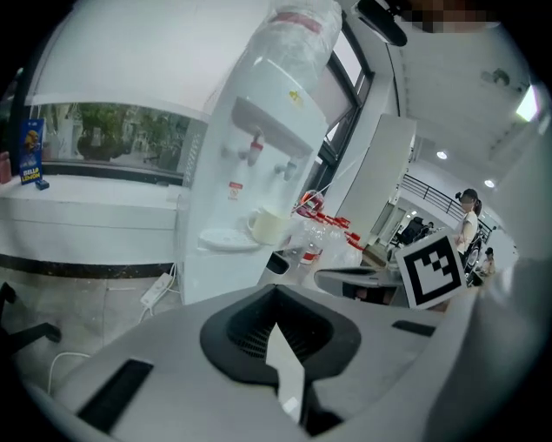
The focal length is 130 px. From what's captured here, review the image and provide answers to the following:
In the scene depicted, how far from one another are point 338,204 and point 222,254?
4.605 feet

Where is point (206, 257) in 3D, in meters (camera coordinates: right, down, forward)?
(-0.179, 0.093, 0.309)

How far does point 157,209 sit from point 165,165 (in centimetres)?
42.7

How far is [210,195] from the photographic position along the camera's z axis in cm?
27.0

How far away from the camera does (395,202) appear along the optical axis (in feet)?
4.346

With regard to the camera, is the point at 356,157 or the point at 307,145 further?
the point at 356,157

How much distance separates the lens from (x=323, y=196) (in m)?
1.528

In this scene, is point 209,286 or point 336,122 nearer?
point 209,286

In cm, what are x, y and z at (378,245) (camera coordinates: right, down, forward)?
(217.2, 52.3, 234.5)

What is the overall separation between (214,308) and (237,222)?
0.973 feet

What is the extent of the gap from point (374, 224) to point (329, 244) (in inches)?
27.64

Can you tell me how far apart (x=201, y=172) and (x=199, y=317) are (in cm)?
22.8

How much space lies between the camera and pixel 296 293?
90 millimetres

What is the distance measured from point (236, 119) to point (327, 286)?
0.333 m

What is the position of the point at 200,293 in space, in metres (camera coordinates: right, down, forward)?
(-0.248, 0.238, 0.362)

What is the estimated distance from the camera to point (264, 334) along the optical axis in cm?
8.5

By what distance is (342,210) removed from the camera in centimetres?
138.6

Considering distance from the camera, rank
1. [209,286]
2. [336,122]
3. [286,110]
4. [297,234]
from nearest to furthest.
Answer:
[286,110]
[209,286]
[297,234]
[336,122]

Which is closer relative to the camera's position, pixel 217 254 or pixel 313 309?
pixel 313 309

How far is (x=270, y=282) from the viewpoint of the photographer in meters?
0.674

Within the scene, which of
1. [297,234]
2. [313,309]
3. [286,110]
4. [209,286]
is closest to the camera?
[313,309]

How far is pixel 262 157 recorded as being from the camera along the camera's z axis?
1.001ft

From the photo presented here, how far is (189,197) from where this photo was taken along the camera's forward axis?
23.3 centimetres
